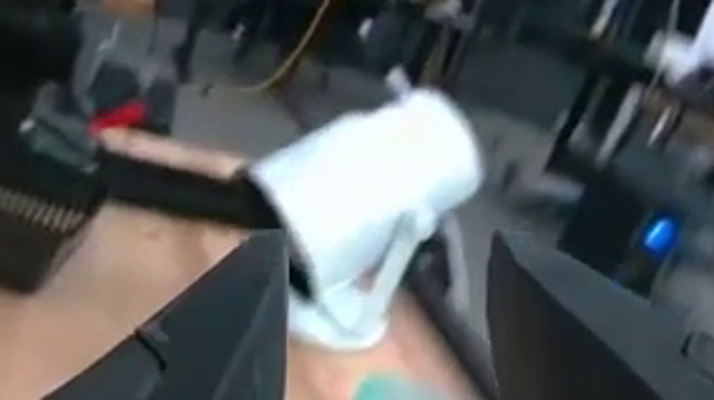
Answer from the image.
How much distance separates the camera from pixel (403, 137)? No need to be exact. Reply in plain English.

The z-distance from the camera to pixel (403, 137) is 57 centimeters.

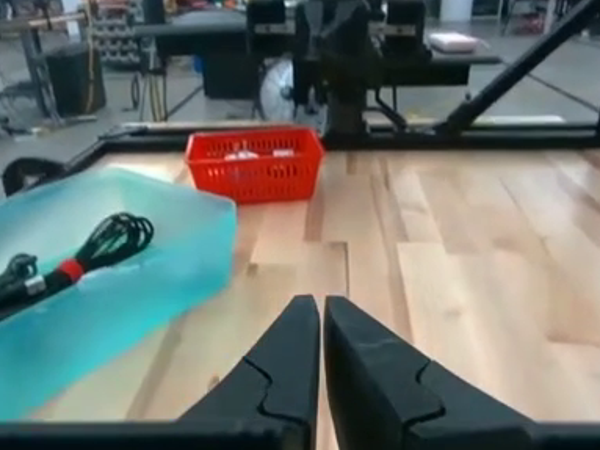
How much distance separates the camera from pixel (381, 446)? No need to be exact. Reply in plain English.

The z-distance from the camera to pixel (381, 446) is 7 centimeters.

